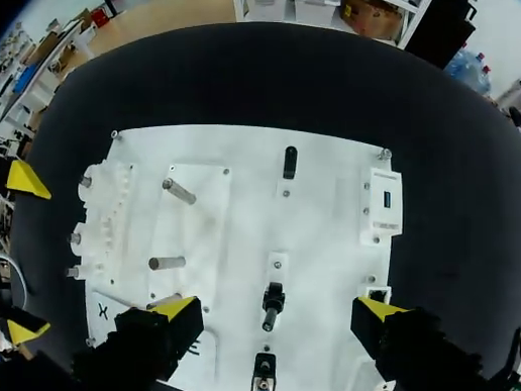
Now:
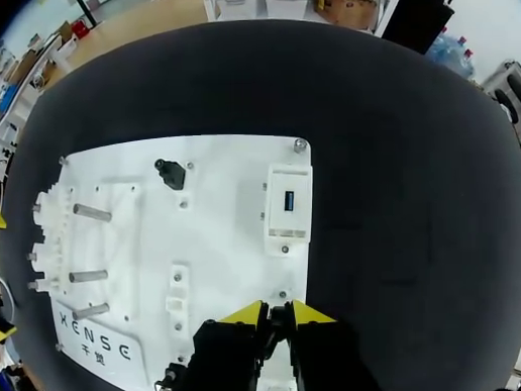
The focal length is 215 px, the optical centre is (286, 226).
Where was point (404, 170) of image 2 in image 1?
[451, 182]
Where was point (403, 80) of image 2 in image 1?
[446, 104]
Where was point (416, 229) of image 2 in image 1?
[458, 231]
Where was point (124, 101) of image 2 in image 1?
[192, 83]
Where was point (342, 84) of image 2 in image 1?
[405, 103]
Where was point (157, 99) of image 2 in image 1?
[235, 87]
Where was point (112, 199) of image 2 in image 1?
[195, 181]
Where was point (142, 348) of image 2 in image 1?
[218, 341]
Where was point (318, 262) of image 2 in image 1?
[395, 252]
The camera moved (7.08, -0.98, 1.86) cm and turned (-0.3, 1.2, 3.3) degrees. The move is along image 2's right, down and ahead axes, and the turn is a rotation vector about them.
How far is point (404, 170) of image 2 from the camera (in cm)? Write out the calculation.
Same point in image 1: (451, 182)
Lens distortion: too large to triangulate
Estimated depth ~ 17.0 cm
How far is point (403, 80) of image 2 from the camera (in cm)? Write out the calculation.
Same point in image 1: (446, 104)
Lens distortion: too large to triangulate
Estimated depth ~ 18.7 cm
